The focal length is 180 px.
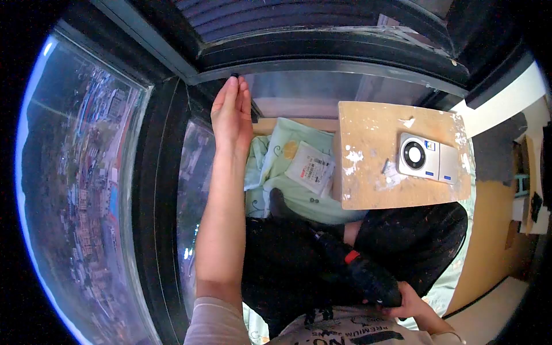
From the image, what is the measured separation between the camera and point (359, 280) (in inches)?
16.88

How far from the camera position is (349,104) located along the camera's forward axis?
0.30 metres

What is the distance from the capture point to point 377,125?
0.29 meters

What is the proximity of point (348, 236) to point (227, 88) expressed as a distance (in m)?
0.45

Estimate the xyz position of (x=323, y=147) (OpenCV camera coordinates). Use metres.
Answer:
(0.119, -0.061, 0.555)

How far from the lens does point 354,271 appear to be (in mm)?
432

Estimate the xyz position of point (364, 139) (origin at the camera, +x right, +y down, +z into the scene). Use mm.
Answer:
(140, -49, 291)

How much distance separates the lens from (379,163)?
28.2 cm

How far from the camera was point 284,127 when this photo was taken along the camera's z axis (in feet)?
1.64

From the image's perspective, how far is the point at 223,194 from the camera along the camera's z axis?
0.28 meters

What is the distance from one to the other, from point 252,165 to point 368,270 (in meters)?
0.49

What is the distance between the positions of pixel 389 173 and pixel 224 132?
0.29 meters

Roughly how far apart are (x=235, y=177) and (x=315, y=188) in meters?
0.30

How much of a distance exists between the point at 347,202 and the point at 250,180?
1.080 feet

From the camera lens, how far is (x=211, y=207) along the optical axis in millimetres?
275

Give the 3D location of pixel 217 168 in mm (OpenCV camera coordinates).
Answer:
(-114, 3, 281)

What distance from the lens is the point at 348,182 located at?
0.948 ft
